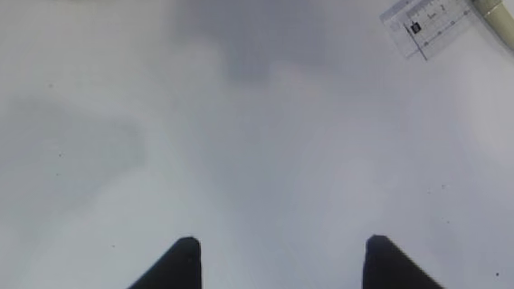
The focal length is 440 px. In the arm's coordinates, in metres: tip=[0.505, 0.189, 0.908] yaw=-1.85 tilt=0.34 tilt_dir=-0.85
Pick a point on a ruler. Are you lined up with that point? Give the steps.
Ruler: pixel (426, 20)
Spot straight below the gripper: (235, 187)
Offset right in the image ~ 0.113 m
Offset up in the image ~ 0.098 m
Image right, in the arm's axes = (cos(yaw), sin(yaw)) = (cos(-1.85), sin(-1.85)) = (-0.276, -0.961)
Image up, in the arm's axes = (-sin(yaw), cos(yaw)) = (0.961, -0.276)
Move = offset right * image right + offset up * image up = 0.113 * (-0.276, -0.961) + 0.098 * (0.961, -0.276) = (0.063, -0.136) m
Goal = tip + move = (0.505, 0.189) + (0.063, -0.136) = (0.568, 0.053) m
Length of the move = sqrt(0.063**2 + (-0.136)**2) = 0.150 m
Lined up (within 0.02 m)? 0.150 >= 0.02, so no
